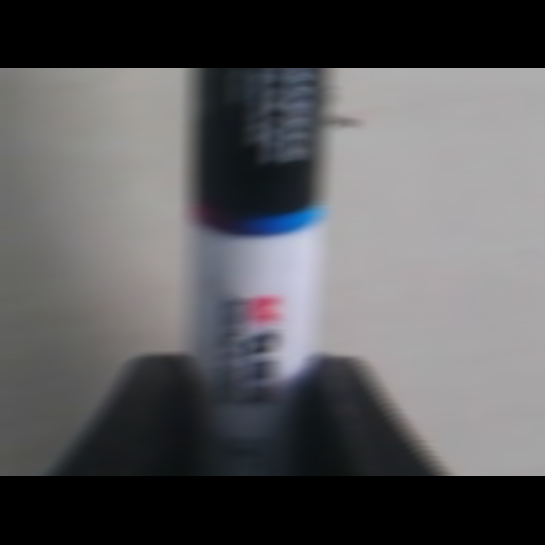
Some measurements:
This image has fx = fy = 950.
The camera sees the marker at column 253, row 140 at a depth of 9.5cm.
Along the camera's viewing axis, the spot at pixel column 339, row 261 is 13.7cm out.
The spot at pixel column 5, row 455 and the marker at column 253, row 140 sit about 7.4cm from each other.
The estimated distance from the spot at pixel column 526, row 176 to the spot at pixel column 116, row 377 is 6.5cm.
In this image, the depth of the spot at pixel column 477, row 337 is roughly 14.2cm.
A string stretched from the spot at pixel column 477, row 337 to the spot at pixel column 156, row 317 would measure 4.7cm.
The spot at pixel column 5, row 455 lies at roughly 14.4cm from the camera.
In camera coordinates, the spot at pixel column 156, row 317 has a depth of 13.8cm.
